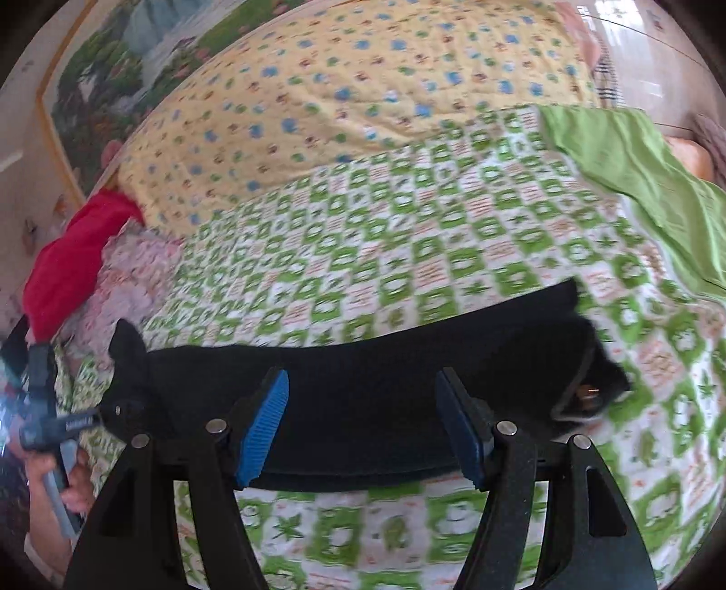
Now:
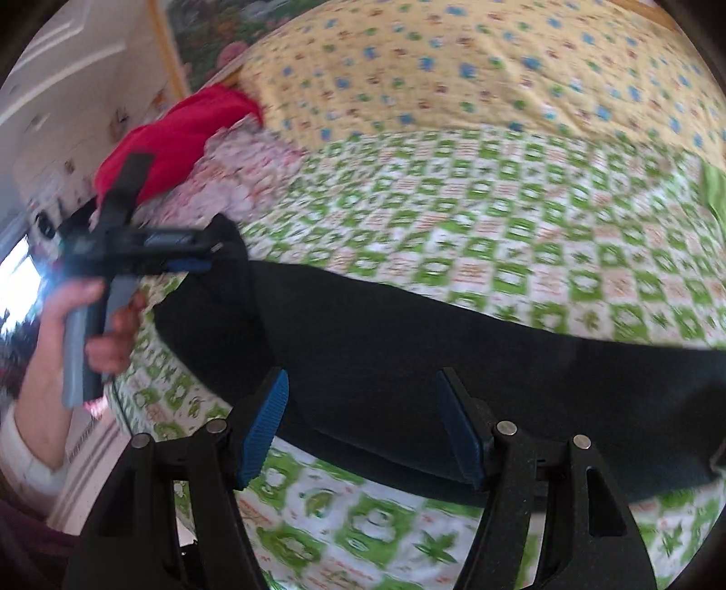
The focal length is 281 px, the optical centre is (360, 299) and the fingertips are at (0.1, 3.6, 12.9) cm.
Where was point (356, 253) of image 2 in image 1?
[221, 324]
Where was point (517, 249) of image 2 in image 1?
[337, 279]
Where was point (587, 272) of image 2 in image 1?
[399, 275]
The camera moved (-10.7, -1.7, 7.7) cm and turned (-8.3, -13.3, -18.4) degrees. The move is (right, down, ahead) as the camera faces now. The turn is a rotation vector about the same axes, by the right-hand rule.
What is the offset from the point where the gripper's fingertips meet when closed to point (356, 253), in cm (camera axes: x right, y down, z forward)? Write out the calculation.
In image 1: (221, 324)
Lens distortion: too large to triangulate
Depth ~ 35.2 cm
Right of the camera = (x - centre x) * depth / focal length = (356 - 360) * 35.2 / 281 = -0.5 cm
Down from the camera = (y - centre y) * depth / focal length = (253 - 299) * 35.2 / 281 = -5.8 cm
Offset = (right, down, depth) - fingertips = (-0.5, -5.8, 35.2) - (0.1, 3.6, 12.9) = (-0.6, -9.4, 22.3) cm
Between the fingers? no
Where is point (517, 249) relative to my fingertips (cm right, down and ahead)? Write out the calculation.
In image 1: (337, 279)
Lens distortion: too large to triangulate
Depth ~ 28.3 cm
Right of the camera ~ 18.0 cm
Down from the camera ~ -5.7 cm
Offset = (right, down, depth) - fingertips = (18.0, -5.7, 28.3) - (0.1, 3.6, 12.9) = (17.9, -9.3, 15.4) cm
Between the fingers? no
